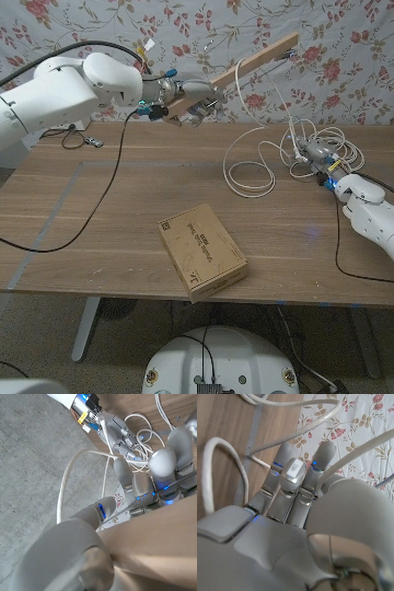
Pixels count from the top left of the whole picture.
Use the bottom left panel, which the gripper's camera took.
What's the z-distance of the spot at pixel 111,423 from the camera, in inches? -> 17 inches
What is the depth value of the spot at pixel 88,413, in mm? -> 398 millimeters
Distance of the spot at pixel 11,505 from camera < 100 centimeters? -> yep
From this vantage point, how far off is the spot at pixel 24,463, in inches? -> 32 inches
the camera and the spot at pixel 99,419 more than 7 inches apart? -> yep
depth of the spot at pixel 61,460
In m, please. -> 0.88 meters
